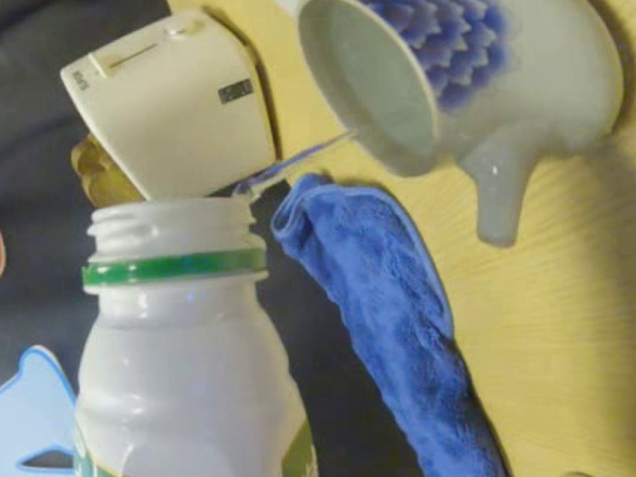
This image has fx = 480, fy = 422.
(1) which is deeper pixel [196, 396] or pixel [160, 177]
Solution: pixel [160, 177]
(2) which is deeper pixel [37, 206] or pixel [319, 279]
Solution: pixel [37, 206]
(3) Depth reading at pixel [232, 58]? Roughly is fine. Write numbers in words.
Solution: forty centimetres
